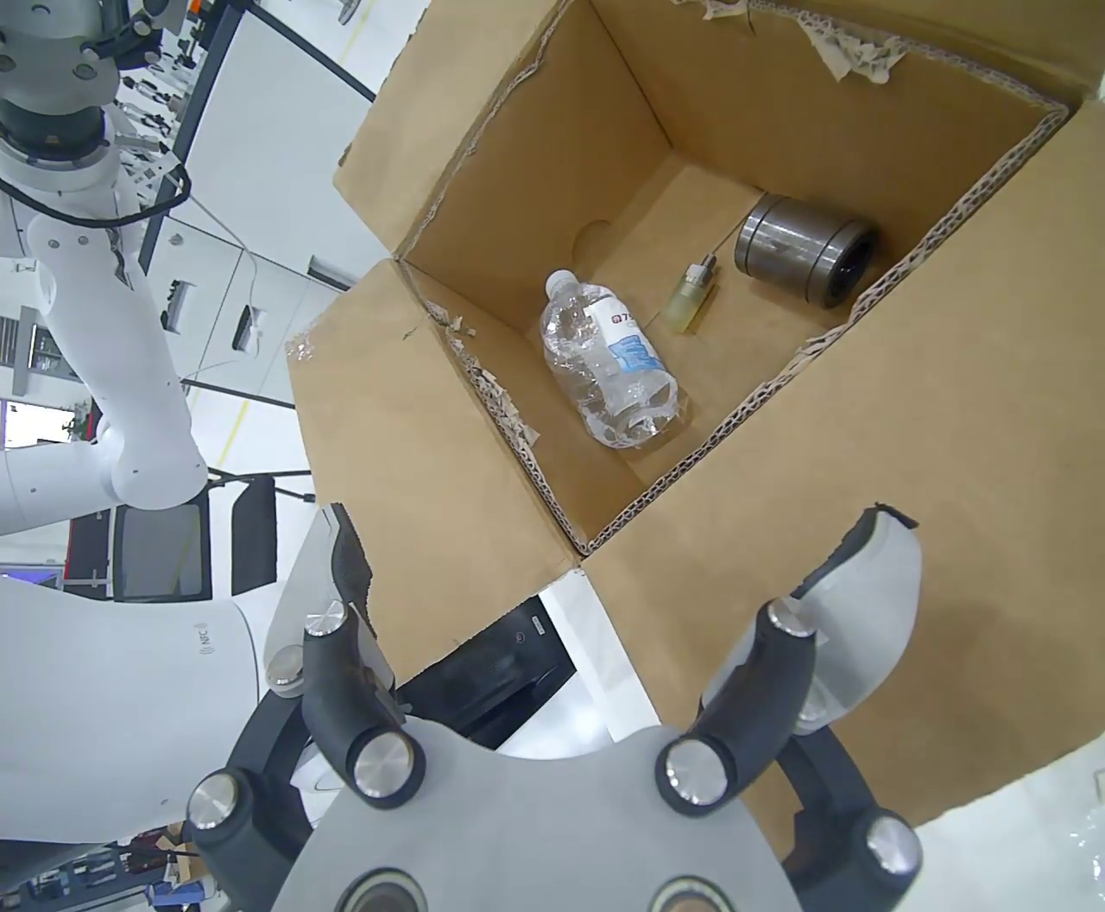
[request] The bottle: how wide?
a: 12.6 cm
b: 8.1 cm
[reply] b: 8.1 cm
[request] From this vantage point, how far off is the bottle?
a: 33.8 cm
b: 7.3 cm
c: 3.4 cm
d: 15.7 cm
[reply] a: 33.8 cm
